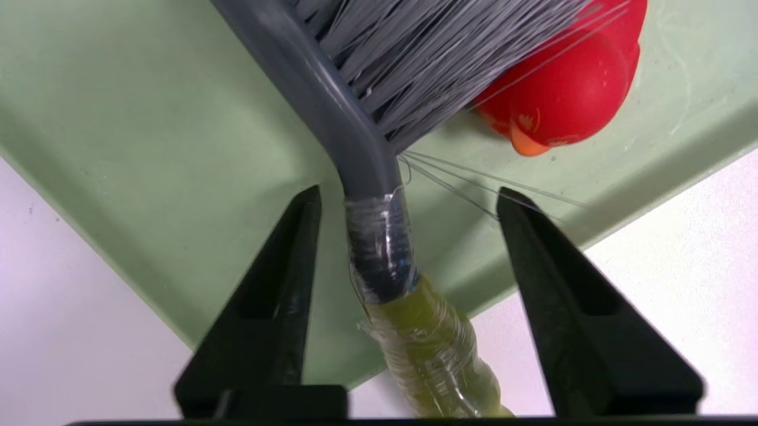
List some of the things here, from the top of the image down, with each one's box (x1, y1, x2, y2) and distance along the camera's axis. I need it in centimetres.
1. light green tray: [0, 0, 758, 385], 12.7 cm
2. red rubber duck: [476, 0, 647, 156], 9.3 cm
3. gray brush: [282, 0, 587, 153], 9.5 cm

